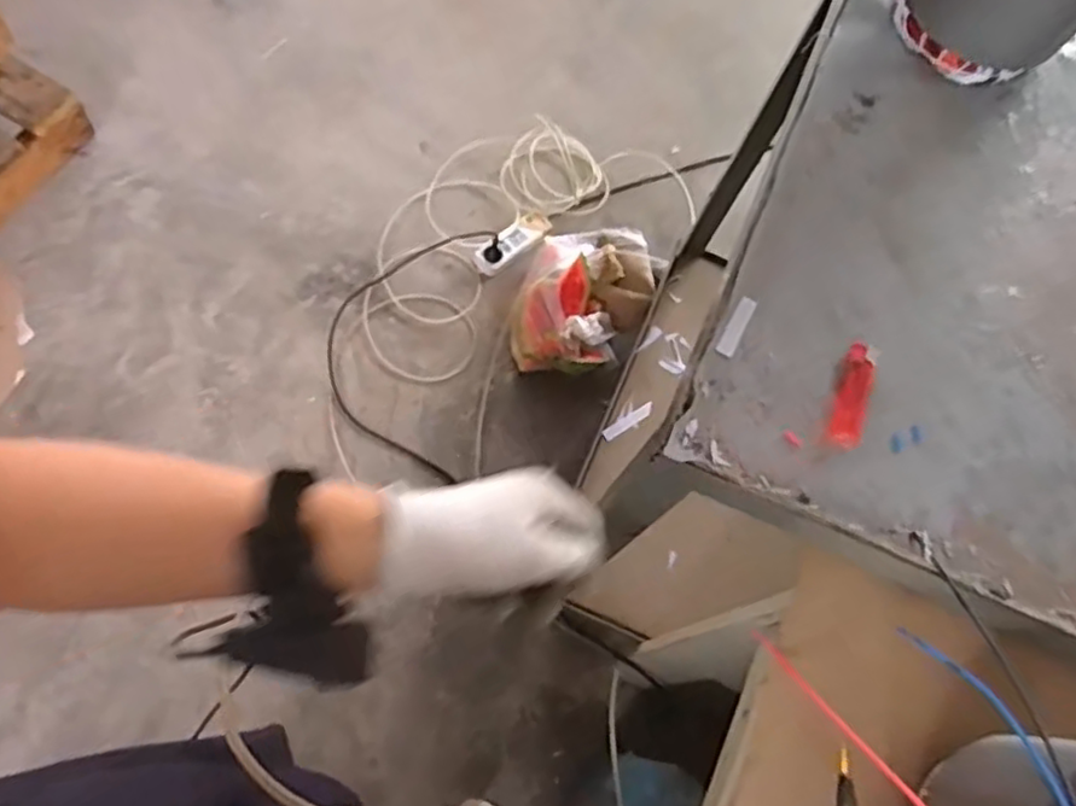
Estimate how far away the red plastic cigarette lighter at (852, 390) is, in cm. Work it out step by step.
Opposite edges: (863, 343), (838, 448)
True size ≈ 8.0 cm
Apparent size = √((863 - 838)² + (448 - 343)²) = 108 px
Focal length ≈ 770 px
Distance from the camera = focal length · true size / apparent size = 770 · 8.0 / 108 = 57.0 cm
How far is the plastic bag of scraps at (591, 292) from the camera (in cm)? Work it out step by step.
Opposite edges: (514, 300), (652, 299)
True size ≈ 25.9 cm
Apparent size = √((652 - 514)² + (300 - 299)²) = 138 px
Distance from the camera = focal length · true size / apparent size = 770 · 25.9 / 138 = 144.5 cm
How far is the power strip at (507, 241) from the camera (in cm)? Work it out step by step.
Opposite edges: (478, 272), (547, 218)
True size ≈ 17.5 cm
Apparent size = √((547 - 478)² + (272 - 218)²) = 88 px
Distance from the camera = focal length · true size / apparent size = 770 · 17.5 / 88 = 153.1 cm
